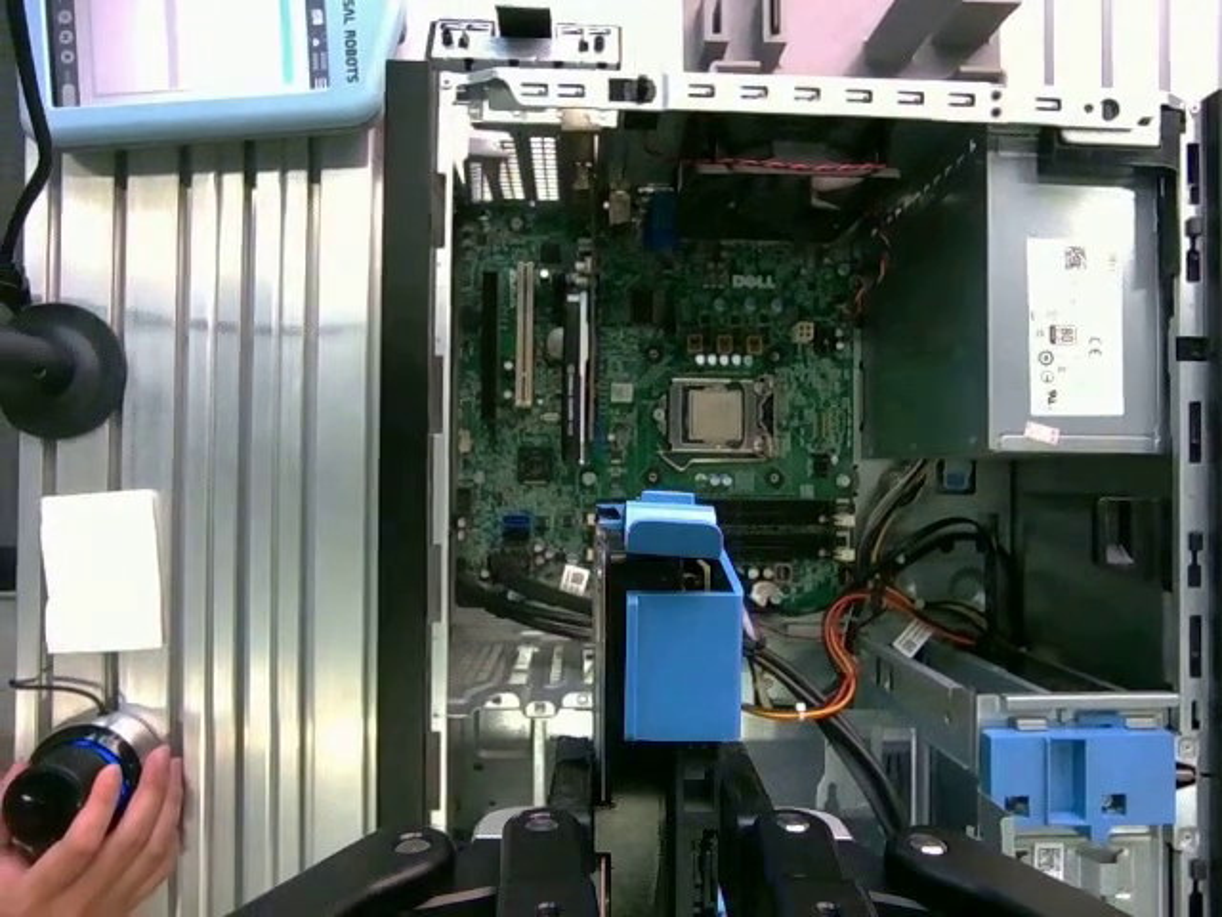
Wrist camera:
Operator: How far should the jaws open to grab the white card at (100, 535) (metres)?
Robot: About 0.067 metres across.
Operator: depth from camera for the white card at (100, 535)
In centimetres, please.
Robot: 45.6 centimetres.
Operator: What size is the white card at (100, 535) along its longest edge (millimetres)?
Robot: 96 millimetres.
